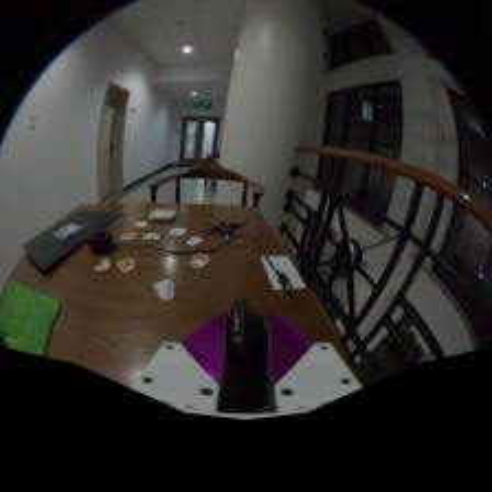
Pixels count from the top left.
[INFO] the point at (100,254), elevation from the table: 0 millimeters
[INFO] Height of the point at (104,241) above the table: 25 millimeters
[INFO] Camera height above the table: 201 millimeters
